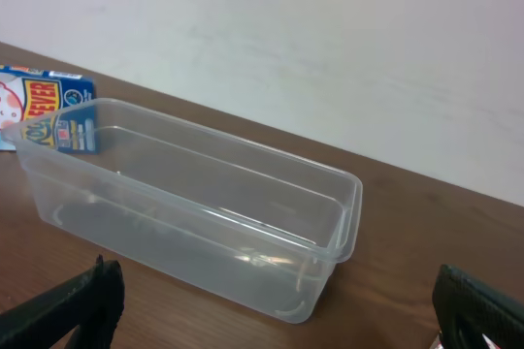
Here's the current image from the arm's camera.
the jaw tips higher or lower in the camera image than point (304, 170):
lower
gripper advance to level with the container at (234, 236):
0.125 meters
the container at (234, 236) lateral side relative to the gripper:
left
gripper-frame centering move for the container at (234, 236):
left by 0.033 meters, down by 0.071 meters
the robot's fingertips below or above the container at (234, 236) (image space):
below
